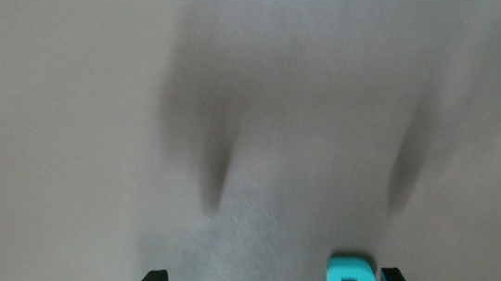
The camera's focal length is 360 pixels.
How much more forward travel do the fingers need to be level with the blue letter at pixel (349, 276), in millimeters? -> 17
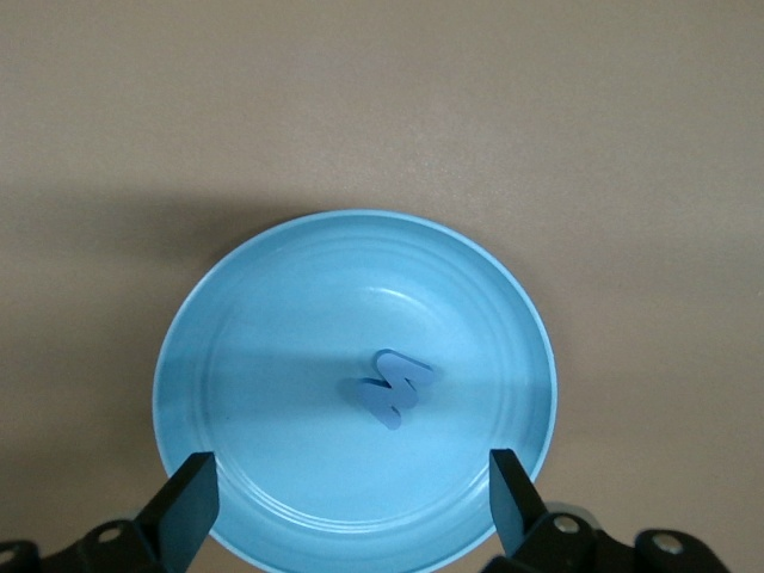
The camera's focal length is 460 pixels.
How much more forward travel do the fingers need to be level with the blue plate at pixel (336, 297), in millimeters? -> 77
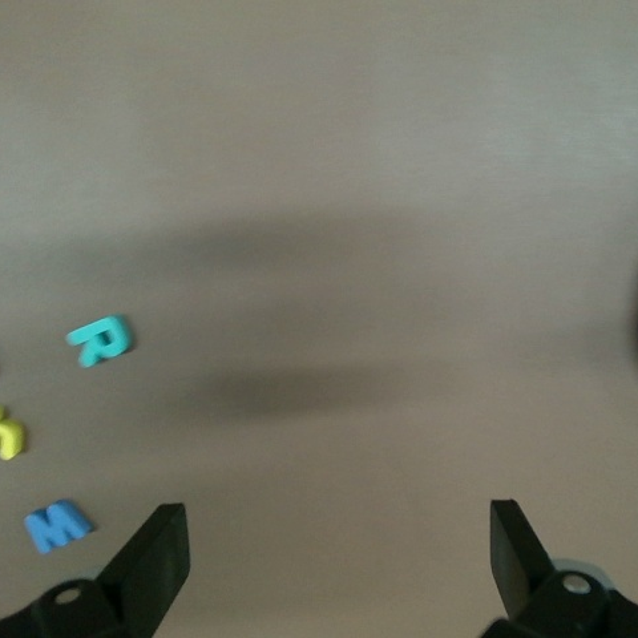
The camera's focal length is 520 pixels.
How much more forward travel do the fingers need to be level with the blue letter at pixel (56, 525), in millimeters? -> 190
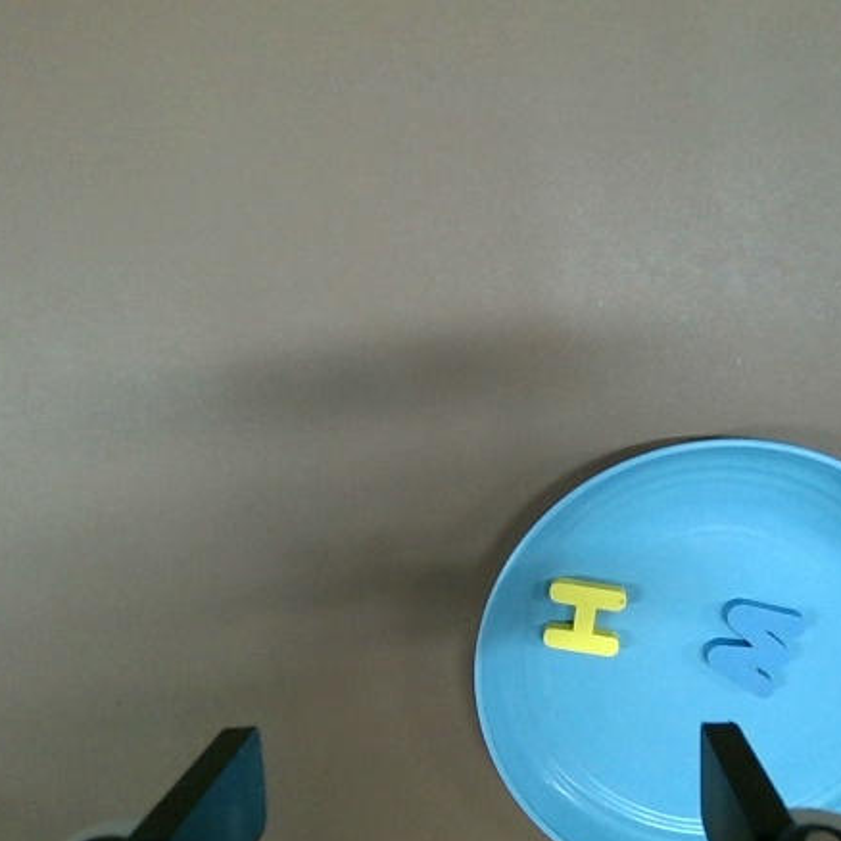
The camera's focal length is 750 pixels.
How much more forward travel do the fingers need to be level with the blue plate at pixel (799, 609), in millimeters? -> 138
